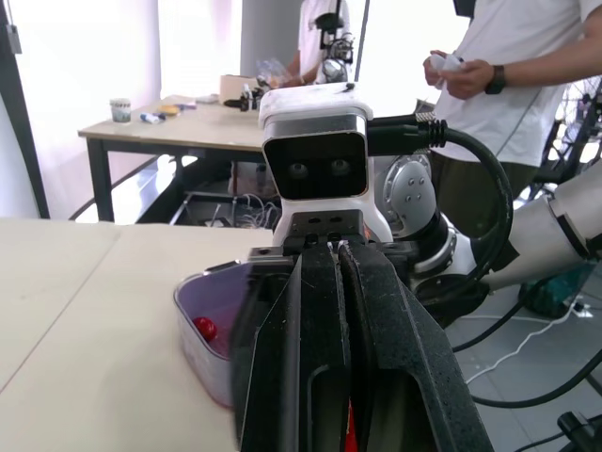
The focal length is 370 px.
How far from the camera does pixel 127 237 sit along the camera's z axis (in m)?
0.629

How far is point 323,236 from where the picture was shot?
160mm

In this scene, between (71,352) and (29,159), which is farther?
(29,159)

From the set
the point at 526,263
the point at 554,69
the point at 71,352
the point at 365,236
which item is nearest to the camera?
the point at 365,236

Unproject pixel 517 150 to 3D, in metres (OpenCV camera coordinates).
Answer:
(0.557, -0.195, 0.953)

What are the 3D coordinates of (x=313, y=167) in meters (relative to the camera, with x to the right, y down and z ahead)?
(0.004, -0.025, 0.157)

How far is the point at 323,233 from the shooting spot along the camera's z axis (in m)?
0.162

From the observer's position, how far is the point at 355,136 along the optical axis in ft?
0.465

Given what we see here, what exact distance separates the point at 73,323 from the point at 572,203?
20.50 inches

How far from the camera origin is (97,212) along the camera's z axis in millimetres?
1238

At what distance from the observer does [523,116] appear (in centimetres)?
93.5

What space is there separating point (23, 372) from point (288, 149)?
0.393 meters

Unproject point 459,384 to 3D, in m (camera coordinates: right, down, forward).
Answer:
(0.025, 0.025, 0.058)

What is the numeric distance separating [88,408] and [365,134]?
14.16 inches

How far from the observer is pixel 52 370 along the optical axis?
372 millimetres

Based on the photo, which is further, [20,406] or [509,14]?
[509,14]

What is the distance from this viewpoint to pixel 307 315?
0.064 metres

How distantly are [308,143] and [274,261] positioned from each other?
1.99 inches

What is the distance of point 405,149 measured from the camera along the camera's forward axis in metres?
0.149

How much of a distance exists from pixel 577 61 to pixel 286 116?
1.017 metres

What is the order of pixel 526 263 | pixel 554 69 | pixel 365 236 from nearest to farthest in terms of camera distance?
pixel 365 236, pixel 526 263, pixel 554 69

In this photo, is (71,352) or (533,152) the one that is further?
(533,152)

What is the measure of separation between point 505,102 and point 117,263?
95.6 centimetres
